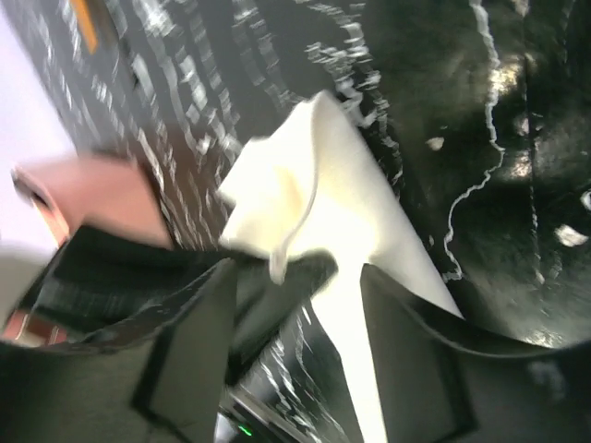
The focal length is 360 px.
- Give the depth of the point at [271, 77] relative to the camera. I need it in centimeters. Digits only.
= 16.8
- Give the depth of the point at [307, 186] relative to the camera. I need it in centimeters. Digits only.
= 14.4
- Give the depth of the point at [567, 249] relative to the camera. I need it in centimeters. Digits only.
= 10.8
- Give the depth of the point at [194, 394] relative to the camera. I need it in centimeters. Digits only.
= 9.4
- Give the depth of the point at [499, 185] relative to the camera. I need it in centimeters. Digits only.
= 11.5
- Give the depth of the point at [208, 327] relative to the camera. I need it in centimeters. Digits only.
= 10.7
